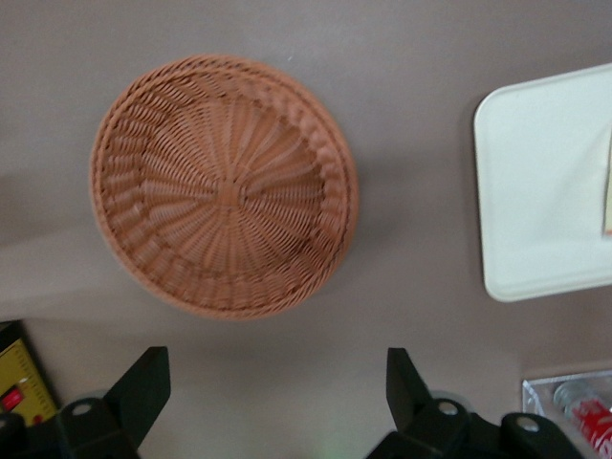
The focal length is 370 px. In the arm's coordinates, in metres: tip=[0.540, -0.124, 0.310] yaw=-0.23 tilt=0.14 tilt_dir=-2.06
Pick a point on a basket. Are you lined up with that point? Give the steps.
Basket: pixel (223, 185)
Where the gripper would land: (305, 204)
Offset right in the picture ≈ -0.097 m
Offset up in the picture ≈ 0.024 m
Picture right, in the arm's axes = (cos(yaw), sin(yaw)) = (cos(-0.23), sin(-0.23)) = (0.974, -0.228)
Picture up, in the arm's axes = (-sin(yaw), cos(yaw)) = (0.228, 0.974)
Move = offset right × picture right + offset up × picture up = -0.097 × (0.974, -0.228) + 0.024 × (0.228, 0.974) = (-0.089, 0.045) m
Goal = tip + move = (0.540, -0.124) + (-0.089, 0.045) = (0.451, -0.079) m
Distance to move = √((-0.089)² + 0.045²) = 0.100 m
Lined up (within 0.02 m)? 0.100 ≥ 0.02, so no
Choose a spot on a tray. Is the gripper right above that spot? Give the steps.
Tray: pixel (540, 201)
Where the gripper would land: (305, 204)
Offset right in the picture ≈ 0.284 m
Offset up in the picture ≈ 0.000 m
Picture right, in the arm's axes = (cos(yaw), sin(yaw)) = (cos(-0.23), sin(-0.23)) = (0.974, -0.228)
Picture up, in the arm's axes = (-sin(yaw), cos(yaw)) = (0.228, 0.974)
Move = offset right × picture right + offset up × picture up = 0.284 × (0.974, -0.228) + 0.000 × (0.228, 0.974) = (0.277, -0.065) m
Goal = tip + move = (0.540, -0.124) + (0.277, -0.065) = (0.817, -0.189) m
Distance to move = √(0.277² + (-0.065)²) = 0.285 m
Lined up (within 0.02 m)? 0.285 ≥ 0.02, so no
